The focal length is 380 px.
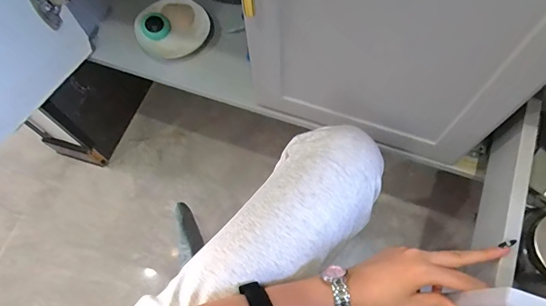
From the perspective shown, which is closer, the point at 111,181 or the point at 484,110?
the point at 484,110

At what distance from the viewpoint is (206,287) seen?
1.315 ft

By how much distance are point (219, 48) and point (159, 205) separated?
15.47 inches

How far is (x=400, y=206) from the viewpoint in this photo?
2.688 feet

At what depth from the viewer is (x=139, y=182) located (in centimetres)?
87.0

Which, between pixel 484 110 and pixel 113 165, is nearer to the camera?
pixel 484 110

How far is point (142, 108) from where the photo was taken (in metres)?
0.926

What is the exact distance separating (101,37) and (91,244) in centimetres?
44.9

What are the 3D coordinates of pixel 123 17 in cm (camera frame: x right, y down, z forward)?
(-26.4, -23.8, 68.7)

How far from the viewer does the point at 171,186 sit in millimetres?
866

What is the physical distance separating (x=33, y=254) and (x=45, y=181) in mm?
176

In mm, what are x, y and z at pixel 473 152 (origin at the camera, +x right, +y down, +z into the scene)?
(299, 0, 552)

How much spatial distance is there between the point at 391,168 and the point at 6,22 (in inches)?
29.50

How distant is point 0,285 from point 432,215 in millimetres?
940

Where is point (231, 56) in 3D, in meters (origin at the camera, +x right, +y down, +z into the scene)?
(-0.071, -0.166, 0.661)

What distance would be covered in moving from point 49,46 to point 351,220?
0.489 metres

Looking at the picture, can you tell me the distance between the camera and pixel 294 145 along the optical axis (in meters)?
0.466

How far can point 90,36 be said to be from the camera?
63.6 cm

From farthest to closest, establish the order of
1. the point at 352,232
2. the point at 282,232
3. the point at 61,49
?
the point at 61,49
the point at 352,232
the point at 282,232

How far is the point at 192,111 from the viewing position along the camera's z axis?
93.0 centimetres

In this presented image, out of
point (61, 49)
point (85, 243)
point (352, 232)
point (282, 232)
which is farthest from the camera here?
point (85, 243)

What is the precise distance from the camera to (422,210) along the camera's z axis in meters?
0.812

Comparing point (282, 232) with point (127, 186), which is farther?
point (127, 186)
